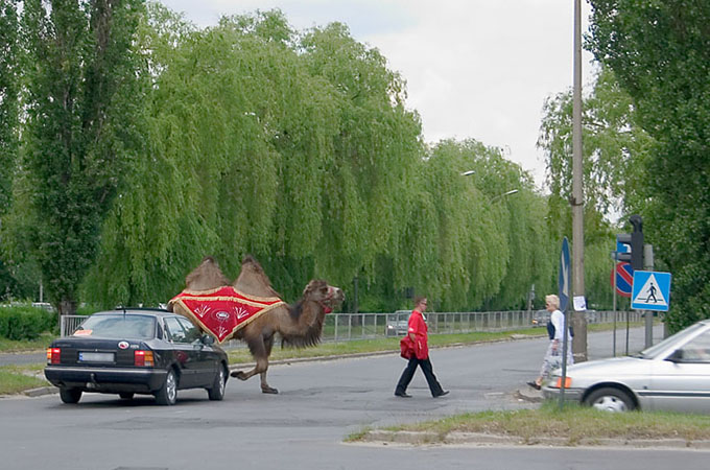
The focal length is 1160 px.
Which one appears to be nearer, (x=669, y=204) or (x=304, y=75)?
(x=669, y=204)

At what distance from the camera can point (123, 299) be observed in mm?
36594

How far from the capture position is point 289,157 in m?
42.6

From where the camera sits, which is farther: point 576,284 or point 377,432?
point 576,284

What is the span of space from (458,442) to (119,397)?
31.5ft

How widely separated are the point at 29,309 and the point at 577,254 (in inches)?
1112

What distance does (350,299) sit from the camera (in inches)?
2387

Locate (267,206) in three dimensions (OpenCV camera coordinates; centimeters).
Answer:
(-300, -99, 3975)

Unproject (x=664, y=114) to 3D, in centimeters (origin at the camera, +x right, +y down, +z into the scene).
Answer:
(670, -261, 2505)

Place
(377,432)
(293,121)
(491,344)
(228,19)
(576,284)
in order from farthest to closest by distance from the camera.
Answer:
(491,344)
(228,19)
(293,121)
(576,284)
(377,432)

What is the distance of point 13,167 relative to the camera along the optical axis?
1104 inches

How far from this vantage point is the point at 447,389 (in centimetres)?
2548

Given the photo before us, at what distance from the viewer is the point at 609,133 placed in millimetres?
41375

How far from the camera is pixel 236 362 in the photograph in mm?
32375

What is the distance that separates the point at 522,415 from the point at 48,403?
28.0 ft

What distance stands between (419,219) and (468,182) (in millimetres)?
9181

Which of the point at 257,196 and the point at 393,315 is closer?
the point at 257,196

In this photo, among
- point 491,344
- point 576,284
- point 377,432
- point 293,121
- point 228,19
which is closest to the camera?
point 377,432

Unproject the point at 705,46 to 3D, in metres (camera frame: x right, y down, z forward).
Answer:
(7.64, -4.11, 25.23)

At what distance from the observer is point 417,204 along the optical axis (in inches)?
2108

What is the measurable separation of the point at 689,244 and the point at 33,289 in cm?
6250

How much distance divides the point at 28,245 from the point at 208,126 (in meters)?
6.79

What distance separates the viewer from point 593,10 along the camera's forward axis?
99.2 ft
